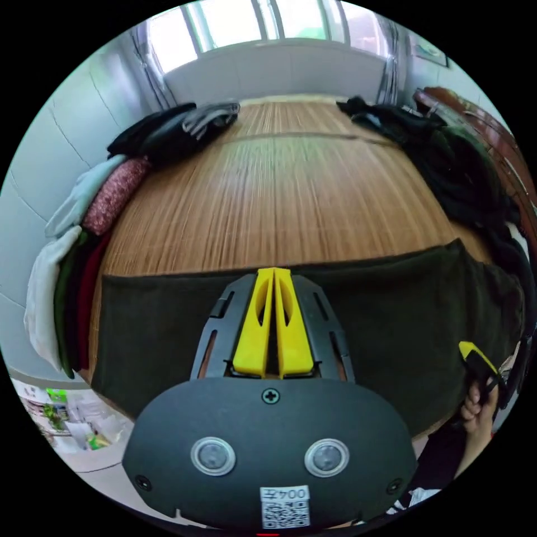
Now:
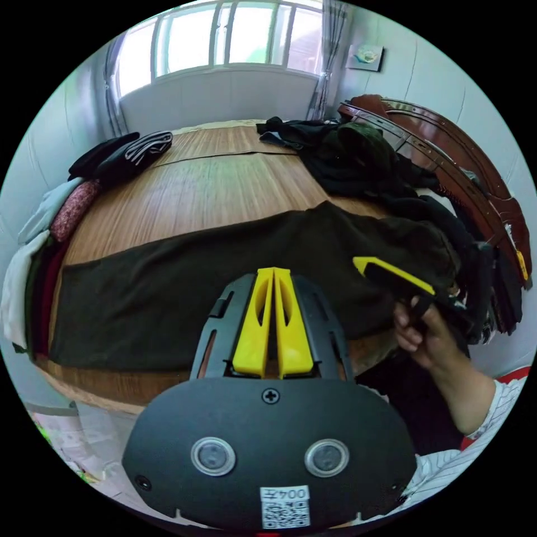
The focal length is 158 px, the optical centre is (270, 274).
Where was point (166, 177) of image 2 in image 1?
[245, 157]
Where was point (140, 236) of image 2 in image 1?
[221, 252]
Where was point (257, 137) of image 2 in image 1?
[346, 118]
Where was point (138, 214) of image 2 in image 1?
[212, 211]
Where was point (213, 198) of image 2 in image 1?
[329, 203]
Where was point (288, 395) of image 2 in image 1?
on the gripper
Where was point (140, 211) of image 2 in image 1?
[213, 206]
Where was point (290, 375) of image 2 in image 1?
on the gripper
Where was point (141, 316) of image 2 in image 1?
hidden
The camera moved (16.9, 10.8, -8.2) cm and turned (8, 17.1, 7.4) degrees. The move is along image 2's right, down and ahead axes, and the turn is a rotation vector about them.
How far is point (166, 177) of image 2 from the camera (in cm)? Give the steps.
Same point in image 1: (245, 157)
Lens distortion: too large to triangulate
Estimated depth ≈ 45.0 cm
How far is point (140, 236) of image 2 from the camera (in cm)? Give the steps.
Same point in image 1: (221, 252)
Lens distortion: too large to triangulate
Estimated depth ≈ 31.3 cm
